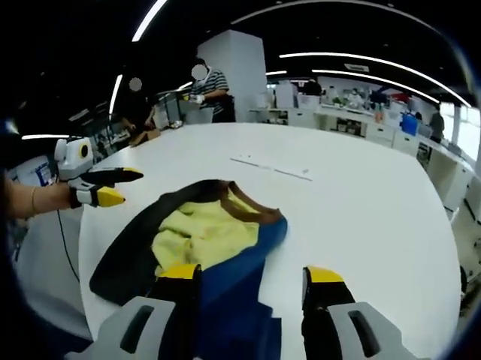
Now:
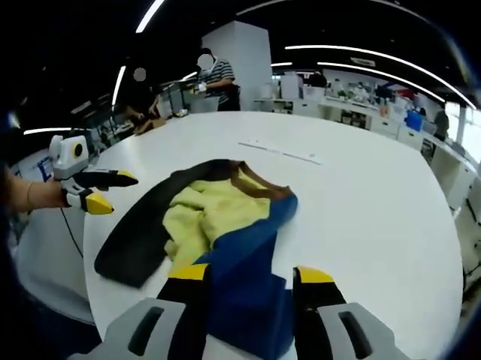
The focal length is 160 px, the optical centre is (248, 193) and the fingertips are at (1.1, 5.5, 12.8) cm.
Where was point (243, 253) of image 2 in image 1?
[231, 281]
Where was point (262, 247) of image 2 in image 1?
[250, 275]
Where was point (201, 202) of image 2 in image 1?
[189, 229]
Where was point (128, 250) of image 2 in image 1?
[121, 272]
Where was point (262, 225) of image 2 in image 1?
[250, 253]
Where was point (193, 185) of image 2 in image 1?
[182, 207]
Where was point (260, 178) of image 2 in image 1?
[250, 200]
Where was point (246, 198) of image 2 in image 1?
[234, 222]
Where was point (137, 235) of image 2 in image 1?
[128, 258]
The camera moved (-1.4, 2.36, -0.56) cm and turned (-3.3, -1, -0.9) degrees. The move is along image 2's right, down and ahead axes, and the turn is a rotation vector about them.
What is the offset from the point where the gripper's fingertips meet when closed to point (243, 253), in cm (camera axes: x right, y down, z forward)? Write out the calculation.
Match in image 1: (231, 281)
Lens distortion: too large to triangulate
Depth by eye: about 14.4 cm
Right of the camera: about -0.4 cm
Down from the camera: about 5.7 cm
From the fingertips = (right, down, depth) - fingertips = (-0.4, 5.7, 14.4) - (1.1, 5.5, 12.8) = (-1.5, 0.2, 1.6) cm
Would closing now pinch that exact spot? no
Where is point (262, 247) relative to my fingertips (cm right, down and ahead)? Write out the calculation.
Match in image 1: (250, 275)
Lens distortion: too large to triangulate
Depth by eye: about 16.3 cm
Right of the camera: about 1.5 cm
Down from the camera: about 5.8 cm
From the fingertips = (right, down, depth) - fingertips = (1.5, 5.8, 16.3) - (1.1, 5.5, 12.8) = (0.4, 0.3, 3.5) cm
Would closing now pinch that exact spot? no
